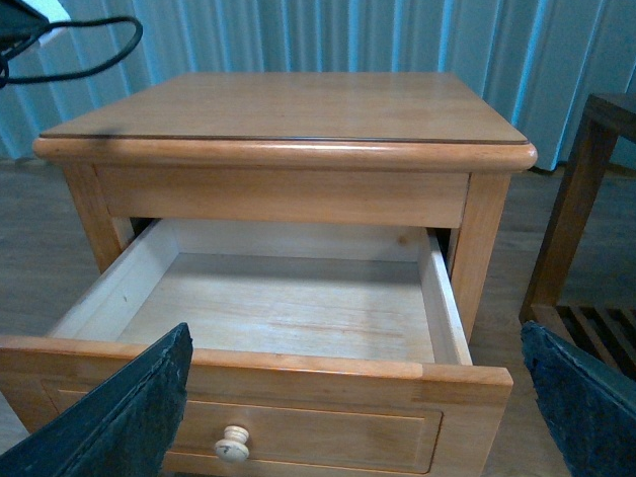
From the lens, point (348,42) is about 157.2 centimetres away.
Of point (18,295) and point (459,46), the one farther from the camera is point (459,46).
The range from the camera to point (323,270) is 51.7 centimetres.
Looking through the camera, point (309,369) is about 25.5 centimetres away.
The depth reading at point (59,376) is 28.6 centimetres.
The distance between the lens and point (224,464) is 31.8 centimetres.
